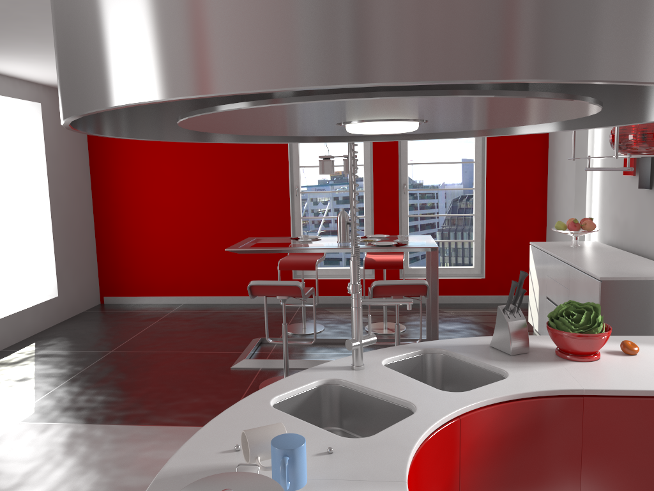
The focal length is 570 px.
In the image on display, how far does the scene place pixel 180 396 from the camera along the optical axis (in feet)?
13.6

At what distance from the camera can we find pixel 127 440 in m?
3.47

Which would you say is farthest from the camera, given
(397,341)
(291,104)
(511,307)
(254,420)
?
(397,341)

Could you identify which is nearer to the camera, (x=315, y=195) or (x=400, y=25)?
(x=400, y=25)

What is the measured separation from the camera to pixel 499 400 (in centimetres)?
180

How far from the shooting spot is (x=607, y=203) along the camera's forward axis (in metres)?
5.27

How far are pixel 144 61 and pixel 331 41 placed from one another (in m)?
0.13

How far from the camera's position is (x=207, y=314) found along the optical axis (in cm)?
652

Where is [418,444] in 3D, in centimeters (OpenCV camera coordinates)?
(24, 53, 152)

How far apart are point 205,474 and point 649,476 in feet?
4.75

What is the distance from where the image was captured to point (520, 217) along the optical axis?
21.5ft

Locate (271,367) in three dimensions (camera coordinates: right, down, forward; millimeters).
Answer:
(-455, 1008, 4668)

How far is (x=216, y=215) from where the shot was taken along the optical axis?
22.7 feet

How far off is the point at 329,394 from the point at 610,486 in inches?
38.4

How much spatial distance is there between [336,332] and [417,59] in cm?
547

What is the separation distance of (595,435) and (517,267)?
4.98 meters

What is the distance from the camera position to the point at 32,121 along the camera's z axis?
608 cm

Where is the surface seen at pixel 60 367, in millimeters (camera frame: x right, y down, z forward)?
(-2283, 1042, 4850)

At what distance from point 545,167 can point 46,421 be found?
5.52 m

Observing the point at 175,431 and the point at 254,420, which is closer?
the point at 254,420

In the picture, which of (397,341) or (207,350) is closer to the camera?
(397,341)

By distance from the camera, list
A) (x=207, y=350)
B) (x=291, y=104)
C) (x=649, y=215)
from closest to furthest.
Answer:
(x=291, y=104) → (x=649, y=215) → (x=207, y=350)

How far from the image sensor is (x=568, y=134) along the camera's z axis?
571 centimetres
